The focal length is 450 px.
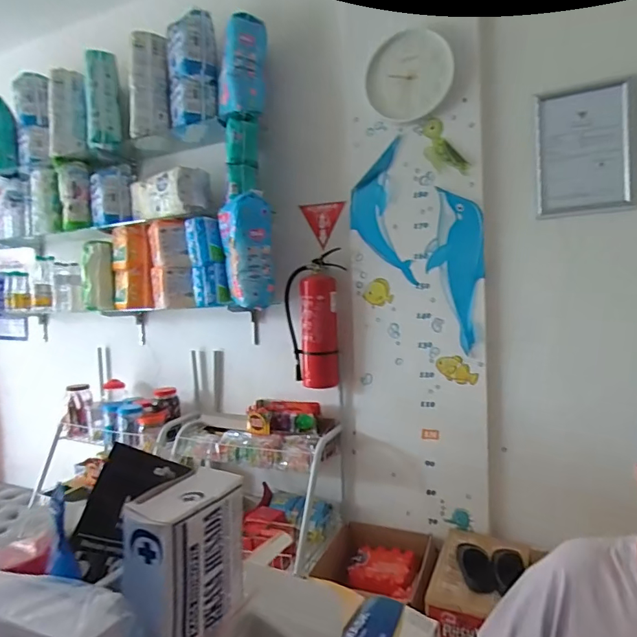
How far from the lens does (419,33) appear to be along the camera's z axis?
5.071 feet

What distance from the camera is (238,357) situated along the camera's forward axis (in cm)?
184.8

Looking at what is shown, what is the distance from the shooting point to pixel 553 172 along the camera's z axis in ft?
4.568

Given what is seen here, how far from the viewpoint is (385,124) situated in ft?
5.158

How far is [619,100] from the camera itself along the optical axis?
52.37 inches

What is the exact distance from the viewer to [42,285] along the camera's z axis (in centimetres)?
210.8

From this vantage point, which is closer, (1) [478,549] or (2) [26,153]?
(1) [478,549]

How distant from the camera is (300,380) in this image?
62.97 inches

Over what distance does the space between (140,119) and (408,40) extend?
1.093m

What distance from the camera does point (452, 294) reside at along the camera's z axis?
146.3 centimetres

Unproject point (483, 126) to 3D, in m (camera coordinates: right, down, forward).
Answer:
(0.531, -0.616, 1.461)

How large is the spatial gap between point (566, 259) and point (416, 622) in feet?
4.095

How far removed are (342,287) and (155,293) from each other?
774mm

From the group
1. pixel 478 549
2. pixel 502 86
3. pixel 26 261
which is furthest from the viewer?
pixel 26 261

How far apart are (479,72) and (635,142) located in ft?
1.682

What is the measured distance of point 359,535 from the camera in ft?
5.075

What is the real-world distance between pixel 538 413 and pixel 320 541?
807 mm

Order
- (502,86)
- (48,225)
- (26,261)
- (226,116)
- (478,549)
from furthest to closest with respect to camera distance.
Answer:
(26,261)
(48,225)
(226,116)
(502,86)
(478,549)

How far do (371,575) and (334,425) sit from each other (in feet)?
1.535

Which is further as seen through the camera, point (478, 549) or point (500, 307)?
point (500, 307)

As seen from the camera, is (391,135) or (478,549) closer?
(478,549)

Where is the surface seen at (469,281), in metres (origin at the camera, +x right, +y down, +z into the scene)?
(0.476, -0.118, 1.443)

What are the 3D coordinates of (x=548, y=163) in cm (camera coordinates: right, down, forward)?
(70.6, -47.6, 139.9)
